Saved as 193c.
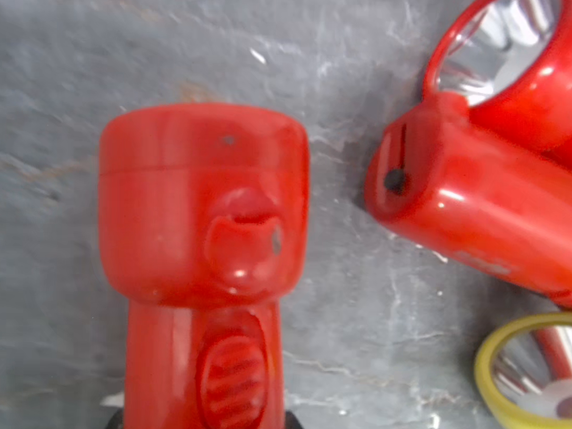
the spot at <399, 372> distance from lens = 14cm.
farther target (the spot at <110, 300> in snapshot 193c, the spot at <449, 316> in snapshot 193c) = The spot at <449, 316> in snapshot 193c.
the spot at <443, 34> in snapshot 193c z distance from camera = 14cm.
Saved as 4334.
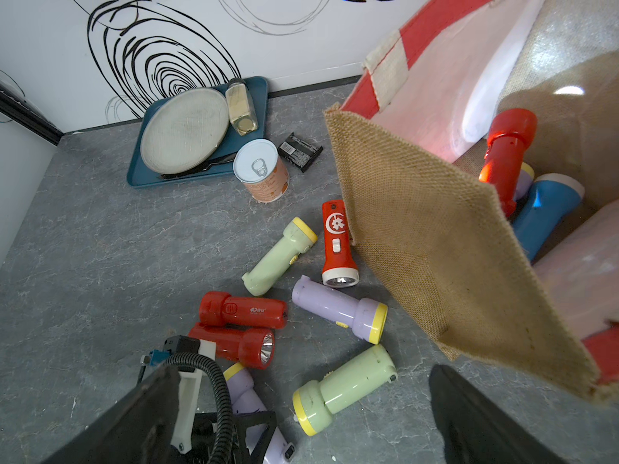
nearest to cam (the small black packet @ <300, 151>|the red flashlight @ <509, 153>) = The red flashlight.
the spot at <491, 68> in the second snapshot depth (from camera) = 27cm.
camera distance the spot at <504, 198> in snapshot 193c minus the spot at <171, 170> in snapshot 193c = 5cm.
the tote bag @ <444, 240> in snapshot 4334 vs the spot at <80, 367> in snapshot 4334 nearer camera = The tote bag @ <444, 240> in snapshot 4334.
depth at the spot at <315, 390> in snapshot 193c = 12cm.
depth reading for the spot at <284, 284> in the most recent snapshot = 39cm.
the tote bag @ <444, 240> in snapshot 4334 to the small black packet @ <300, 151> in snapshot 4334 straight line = 31cm.
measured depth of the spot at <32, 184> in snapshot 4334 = 65cm.
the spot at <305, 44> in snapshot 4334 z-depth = 48cm.
